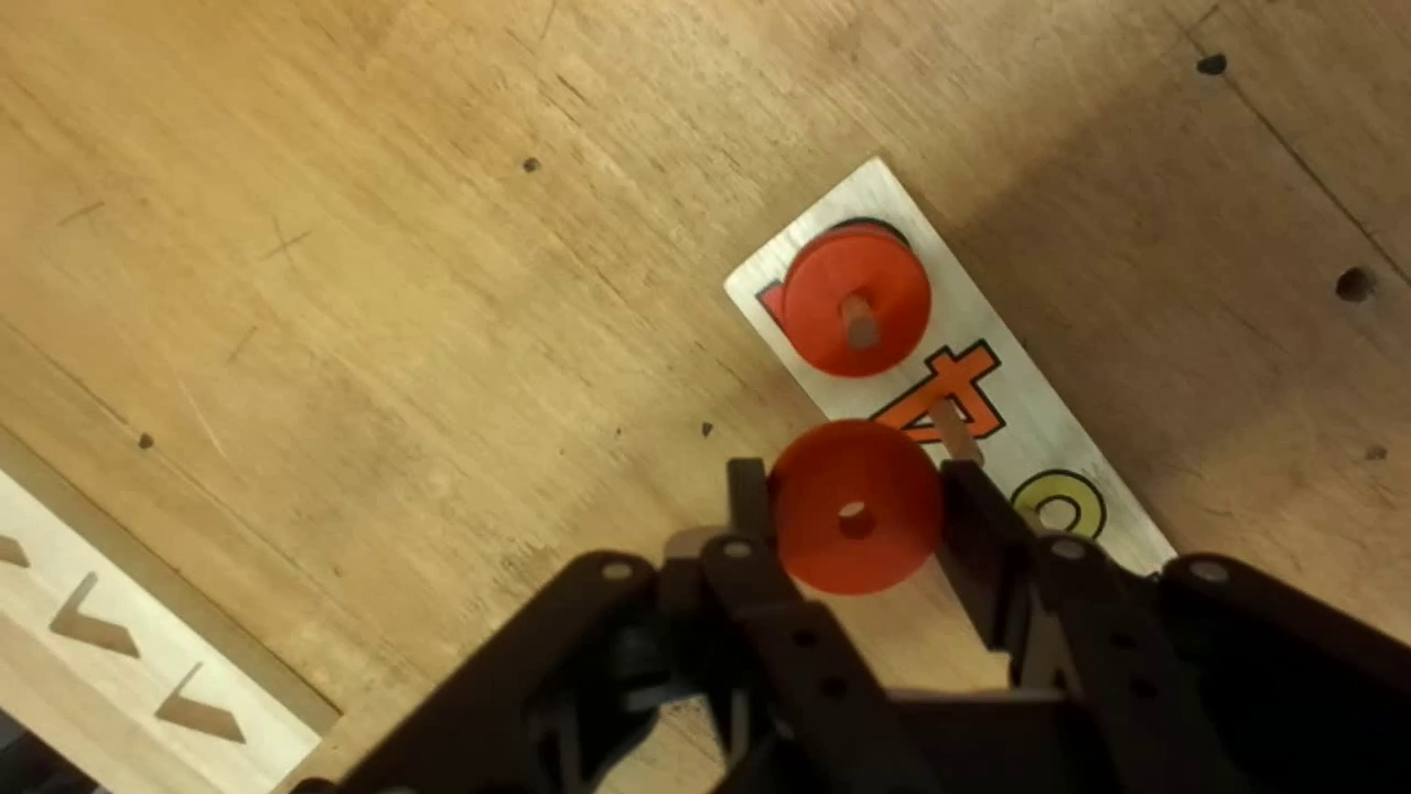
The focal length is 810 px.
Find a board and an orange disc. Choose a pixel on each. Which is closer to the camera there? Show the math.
Board: at (967, 367), depth ≈ 23.1 cm
Orange disc: at (854, 481), depth ≈ 16.1 cm
Compare the depths: 16.1 < 23.1
Closer to the camera: orange disc
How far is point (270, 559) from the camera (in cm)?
28.7
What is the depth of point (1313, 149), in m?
0.205
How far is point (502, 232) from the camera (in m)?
0.240
